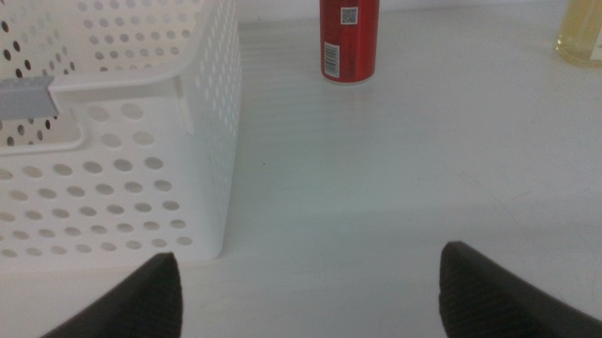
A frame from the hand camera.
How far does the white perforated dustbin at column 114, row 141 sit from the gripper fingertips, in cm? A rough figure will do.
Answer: 13 cm
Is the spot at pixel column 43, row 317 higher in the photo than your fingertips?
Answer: no
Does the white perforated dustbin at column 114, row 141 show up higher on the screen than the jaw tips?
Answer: yes
